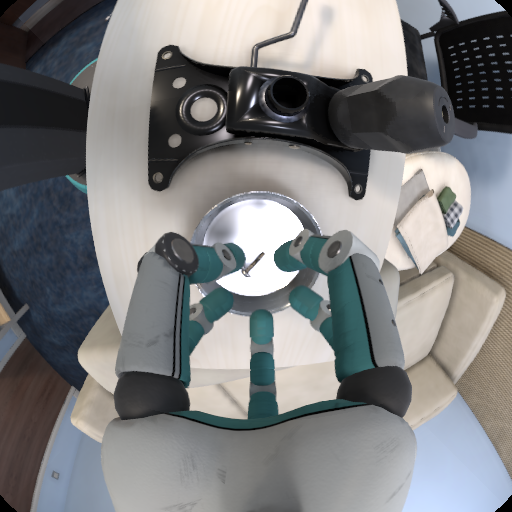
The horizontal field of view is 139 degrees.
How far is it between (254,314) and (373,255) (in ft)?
0.33

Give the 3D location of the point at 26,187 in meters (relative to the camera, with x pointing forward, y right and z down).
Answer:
(0.664, -1.365, -0.407)

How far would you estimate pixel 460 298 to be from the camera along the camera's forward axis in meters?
0.73

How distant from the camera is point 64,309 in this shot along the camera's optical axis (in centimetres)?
101.9

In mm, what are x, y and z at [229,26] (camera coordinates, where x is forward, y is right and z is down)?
(141, -31, -272)

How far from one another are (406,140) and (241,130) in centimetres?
13.9

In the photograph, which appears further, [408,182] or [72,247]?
[72,247]

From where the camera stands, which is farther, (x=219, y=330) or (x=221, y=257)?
(x=219, y=330)

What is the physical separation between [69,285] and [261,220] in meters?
1.40

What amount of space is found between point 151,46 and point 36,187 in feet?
4.13

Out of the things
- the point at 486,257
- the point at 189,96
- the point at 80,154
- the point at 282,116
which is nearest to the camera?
the point at 282,116

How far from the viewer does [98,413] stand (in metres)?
0.67

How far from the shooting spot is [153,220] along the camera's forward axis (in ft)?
0.77

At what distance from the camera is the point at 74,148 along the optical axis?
373 mm

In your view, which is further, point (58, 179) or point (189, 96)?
point (58, 179)

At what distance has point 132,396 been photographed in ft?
0.10

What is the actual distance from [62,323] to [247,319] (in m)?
1.70

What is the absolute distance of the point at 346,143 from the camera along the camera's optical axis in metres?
0.17

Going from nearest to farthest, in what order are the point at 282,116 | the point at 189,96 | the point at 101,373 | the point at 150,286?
the point at 150,286 < the point at 282,116 < the point at 189,96 < the point at 101,373

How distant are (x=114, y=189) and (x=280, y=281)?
24.4 cm

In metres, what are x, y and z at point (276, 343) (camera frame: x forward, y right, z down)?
(0.338, 0.035, 0.149)

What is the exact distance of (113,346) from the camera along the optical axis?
37.1cm

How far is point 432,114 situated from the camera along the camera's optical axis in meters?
0.08
